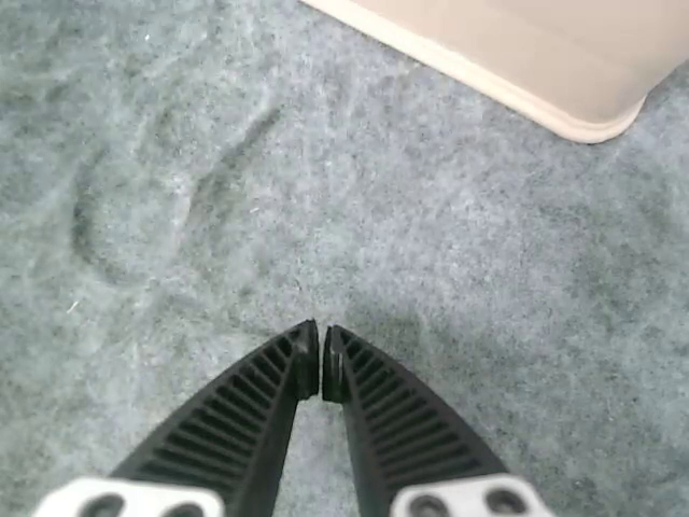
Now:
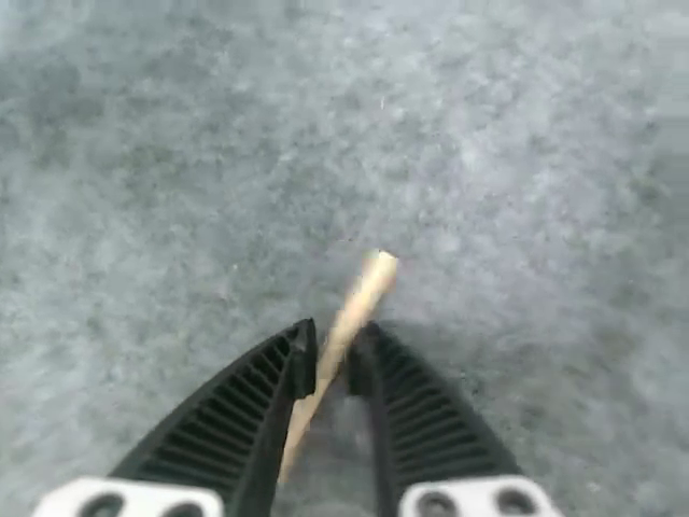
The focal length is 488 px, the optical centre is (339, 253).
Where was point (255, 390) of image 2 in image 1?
on the gripper
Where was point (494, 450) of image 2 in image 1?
on the gripper
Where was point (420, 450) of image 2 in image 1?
on the gripper
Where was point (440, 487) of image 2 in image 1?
on the gripper
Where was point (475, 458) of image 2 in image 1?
on the gripper
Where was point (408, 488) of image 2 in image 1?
on the gripper
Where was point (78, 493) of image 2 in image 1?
on the gripper
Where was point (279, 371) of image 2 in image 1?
on the gripper
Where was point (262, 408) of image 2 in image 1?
on the gripper
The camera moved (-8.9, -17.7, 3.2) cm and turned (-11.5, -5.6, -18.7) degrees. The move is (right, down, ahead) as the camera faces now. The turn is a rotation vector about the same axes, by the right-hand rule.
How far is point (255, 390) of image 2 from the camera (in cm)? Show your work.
Match in image 1: it moves with the camera, so can't triangulate
Estimated depth ≈ 10.2 cm
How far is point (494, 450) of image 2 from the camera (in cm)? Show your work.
Match in image 1: it moves with the camera, so can't triangulate
Estimated depth ≈ 8.6 cm
